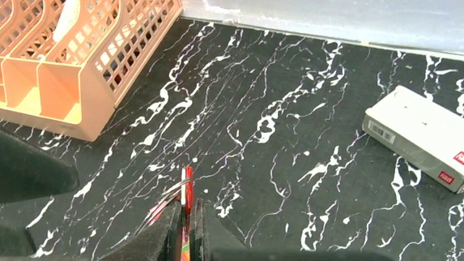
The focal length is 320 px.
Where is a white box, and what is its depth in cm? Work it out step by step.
Pixel: (423, 132)
Edges: (408, 160), (444, 108)
Apparent size = sqrt((444 - 408)^2 + (160 - 108)^2) = 63 px
Physical size ≈ 6.1 cm
Distance from the camera = focal length * physical size / apparent size = 320 * 6.1 / 63 = 31.0 cm
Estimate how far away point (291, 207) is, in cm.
34.2
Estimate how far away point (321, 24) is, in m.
0.475
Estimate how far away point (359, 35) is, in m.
0.448
